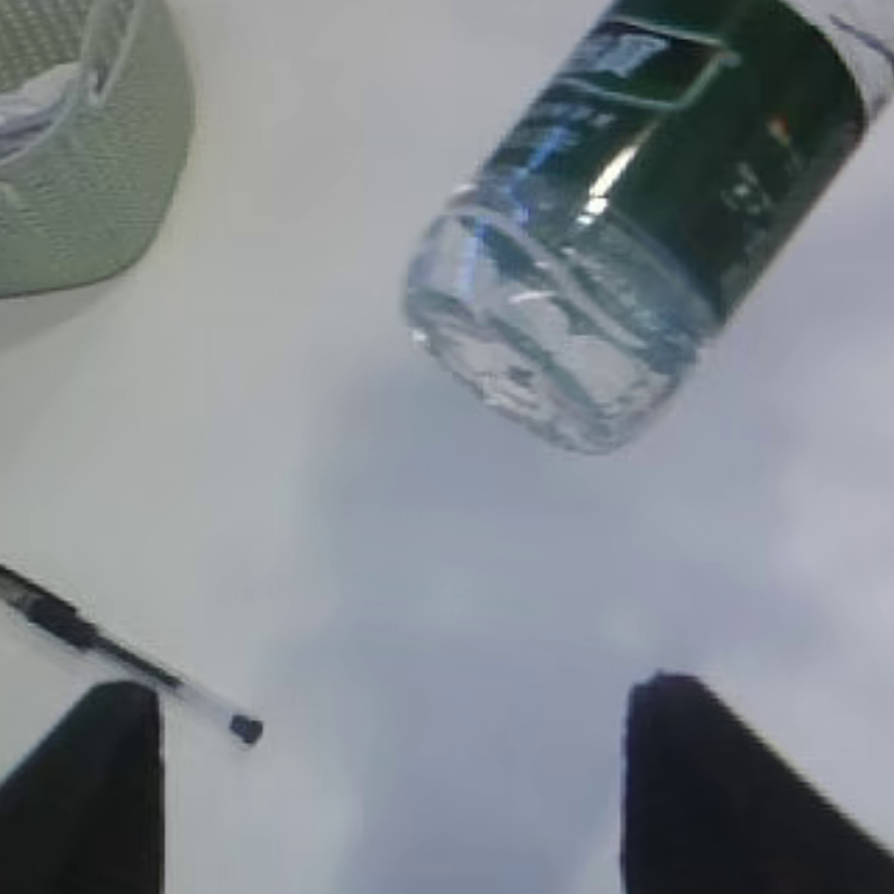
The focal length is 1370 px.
<question>Say whether the bottle is left of the gripper. Yes or no?</question>
<answer>no</answer>
<question>Along the line the hand is pointing, how far ahead of the fingertips does the bottle lie?</question>
<answer>about 4.7 inches</answer>
<question>In the gripper's own coordinates, how far up or down is the bottle from its approach axis?</question>
<answer>up 0.5 inches</answer>
